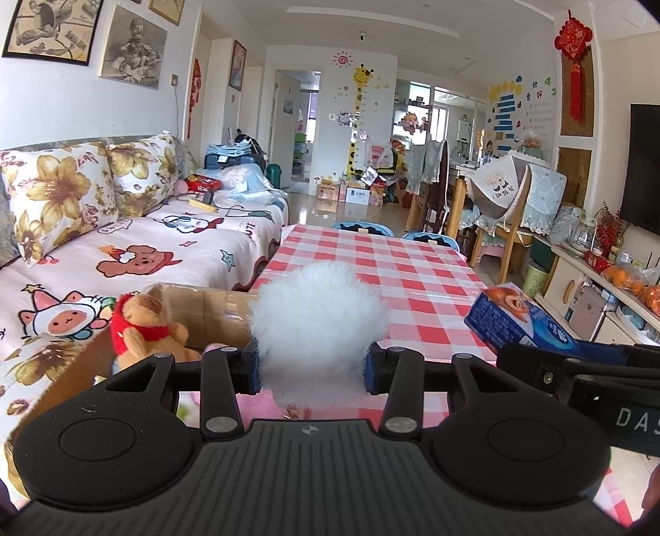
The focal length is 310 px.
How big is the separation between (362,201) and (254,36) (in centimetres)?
238.9

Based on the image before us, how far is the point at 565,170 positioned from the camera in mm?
1504

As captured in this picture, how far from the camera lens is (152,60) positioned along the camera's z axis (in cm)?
120.3

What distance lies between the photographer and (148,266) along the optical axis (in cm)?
73.7

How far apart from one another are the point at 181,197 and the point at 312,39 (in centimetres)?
280.1

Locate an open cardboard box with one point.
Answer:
[198, 301]

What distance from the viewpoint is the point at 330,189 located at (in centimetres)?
369.6

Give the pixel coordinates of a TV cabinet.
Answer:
(598, 280)

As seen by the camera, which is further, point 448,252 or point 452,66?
point 452,66

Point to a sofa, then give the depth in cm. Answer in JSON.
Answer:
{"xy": [124, 248], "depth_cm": 80.2}

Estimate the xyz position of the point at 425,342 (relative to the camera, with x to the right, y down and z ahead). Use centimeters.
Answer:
(16.5, 11.0, 41.4)

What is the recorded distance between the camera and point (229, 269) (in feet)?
2.603

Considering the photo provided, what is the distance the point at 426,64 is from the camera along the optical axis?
3.152m

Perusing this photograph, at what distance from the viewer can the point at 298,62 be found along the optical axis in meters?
3.211

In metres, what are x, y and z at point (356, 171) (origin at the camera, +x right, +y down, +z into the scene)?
(0.557, -1.184, 3.691)

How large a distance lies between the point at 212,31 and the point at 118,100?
1.474 metres

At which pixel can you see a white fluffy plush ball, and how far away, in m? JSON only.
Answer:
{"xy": [318, 313], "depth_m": 0.122}

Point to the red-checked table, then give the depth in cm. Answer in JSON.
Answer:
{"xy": [413, 280], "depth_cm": 62.8}

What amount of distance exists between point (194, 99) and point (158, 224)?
67.12 inches

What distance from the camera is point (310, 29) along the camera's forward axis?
2.575 metres

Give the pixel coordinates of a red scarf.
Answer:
(144,326)

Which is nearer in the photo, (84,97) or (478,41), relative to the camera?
(84,97)

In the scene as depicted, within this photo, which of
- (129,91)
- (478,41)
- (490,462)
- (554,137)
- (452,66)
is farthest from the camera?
(452,66)
